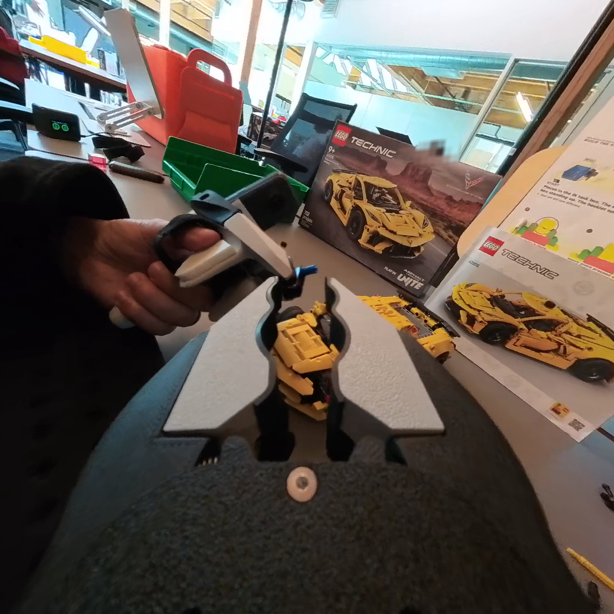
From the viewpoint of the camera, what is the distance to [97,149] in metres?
0.663

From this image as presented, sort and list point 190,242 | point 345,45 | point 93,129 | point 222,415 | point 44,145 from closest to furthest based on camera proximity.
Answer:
1. point 222,415
2. point 190,242
3. point 44,145
4. point 93,129
5. point 345,45

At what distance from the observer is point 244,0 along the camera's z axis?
4.366m

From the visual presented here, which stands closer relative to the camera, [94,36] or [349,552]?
[349,552]

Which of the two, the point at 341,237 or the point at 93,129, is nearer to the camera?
the point at 341,237

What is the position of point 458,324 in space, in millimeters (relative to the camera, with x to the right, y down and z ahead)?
(257, 30, 438)

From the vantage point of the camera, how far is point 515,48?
2.862 meters

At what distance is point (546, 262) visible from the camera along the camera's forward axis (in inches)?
14.56

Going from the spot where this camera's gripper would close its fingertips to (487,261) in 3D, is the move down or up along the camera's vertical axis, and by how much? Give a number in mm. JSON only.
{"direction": "up", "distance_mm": 58}

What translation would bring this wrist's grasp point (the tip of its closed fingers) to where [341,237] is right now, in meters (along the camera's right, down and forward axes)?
(0.089, -0.161, 0.504)

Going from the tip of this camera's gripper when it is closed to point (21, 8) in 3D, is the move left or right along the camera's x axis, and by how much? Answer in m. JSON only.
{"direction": "left", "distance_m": 3.369}

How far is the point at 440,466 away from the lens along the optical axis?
0.056 m

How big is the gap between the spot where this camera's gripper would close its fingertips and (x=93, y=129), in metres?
1.098

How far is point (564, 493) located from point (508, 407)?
0.104 meters

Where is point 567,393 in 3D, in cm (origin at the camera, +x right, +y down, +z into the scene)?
(35.7, 11.8, 35.4)

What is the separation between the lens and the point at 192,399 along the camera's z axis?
0.070 metres

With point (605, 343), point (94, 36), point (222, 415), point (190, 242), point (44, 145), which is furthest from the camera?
point (94, 36)

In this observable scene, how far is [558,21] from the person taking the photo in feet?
8.543

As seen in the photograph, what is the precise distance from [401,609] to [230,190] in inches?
24.26

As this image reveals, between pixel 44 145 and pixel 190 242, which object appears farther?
pixel 44 145

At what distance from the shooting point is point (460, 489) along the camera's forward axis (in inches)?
2.06

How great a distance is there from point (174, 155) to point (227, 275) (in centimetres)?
59.7

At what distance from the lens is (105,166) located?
566 millimetres

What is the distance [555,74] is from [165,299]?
4.568 metres

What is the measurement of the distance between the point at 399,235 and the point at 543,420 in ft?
1.320

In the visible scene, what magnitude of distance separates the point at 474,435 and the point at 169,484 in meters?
0.068

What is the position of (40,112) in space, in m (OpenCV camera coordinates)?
(-0.607, -0.443, 0.587)
